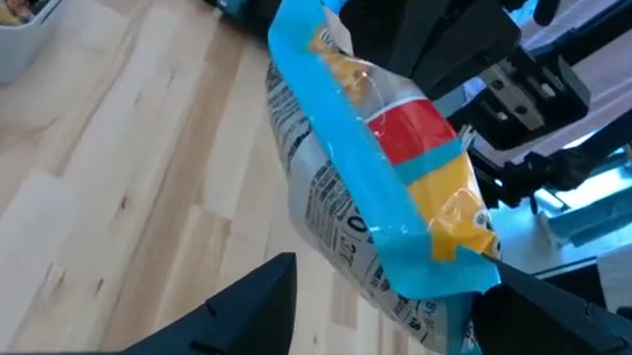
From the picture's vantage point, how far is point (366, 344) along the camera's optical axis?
0.475 m

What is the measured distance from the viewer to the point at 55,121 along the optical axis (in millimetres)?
377

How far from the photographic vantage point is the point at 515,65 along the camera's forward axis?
218 mm

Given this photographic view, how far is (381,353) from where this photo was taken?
1.584 ft

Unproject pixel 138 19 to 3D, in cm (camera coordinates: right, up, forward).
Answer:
(-19.8, 17.7, 48.3)

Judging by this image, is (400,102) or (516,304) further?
(400,102)

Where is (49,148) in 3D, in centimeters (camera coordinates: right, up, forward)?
(-22.5, 2.4, 36.3)

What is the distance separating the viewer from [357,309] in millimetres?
491

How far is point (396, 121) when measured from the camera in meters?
0.099

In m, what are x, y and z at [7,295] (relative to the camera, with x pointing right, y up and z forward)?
(-0.218, -0.084, 0.299)

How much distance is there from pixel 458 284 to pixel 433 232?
0.012 meters

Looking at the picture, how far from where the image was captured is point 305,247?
48.4 centimetres

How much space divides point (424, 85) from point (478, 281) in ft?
0.360

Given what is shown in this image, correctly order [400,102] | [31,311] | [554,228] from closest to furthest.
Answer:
1. [400,102]
2. [31,311]
3. [554,228]

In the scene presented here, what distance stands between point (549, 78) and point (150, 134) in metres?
0.361

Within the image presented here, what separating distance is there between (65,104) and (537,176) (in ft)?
2.593

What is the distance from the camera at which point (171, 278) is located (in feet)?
1.229

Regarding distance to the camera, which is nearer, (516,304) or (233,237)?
(516,304)

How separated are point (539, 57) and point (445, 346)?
0.601 ft

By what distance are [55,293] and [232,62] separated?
0.341 m

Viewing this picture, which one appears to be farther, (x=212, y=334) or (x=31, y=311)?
(x=31, y=311)

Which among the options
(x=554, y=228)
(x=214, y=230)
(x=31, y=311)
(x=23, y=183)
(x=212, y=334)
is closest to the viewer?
(x=212, y=334)

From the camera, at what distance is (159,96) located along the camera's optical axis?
457 mm
